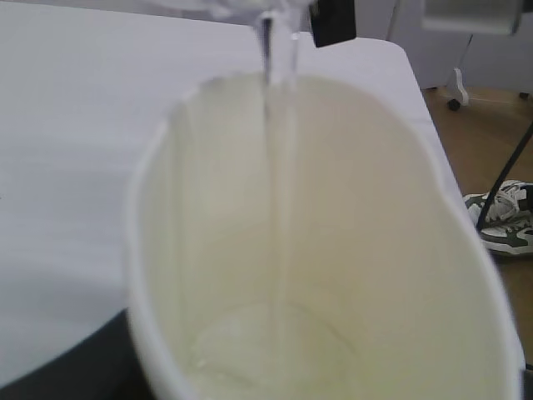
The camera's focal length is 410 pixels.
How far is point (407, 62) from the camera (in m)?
0.428
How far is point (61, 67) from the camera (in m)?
0.369
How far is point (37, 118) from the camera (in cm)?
30.8
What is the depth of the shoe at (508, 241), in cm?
103.8
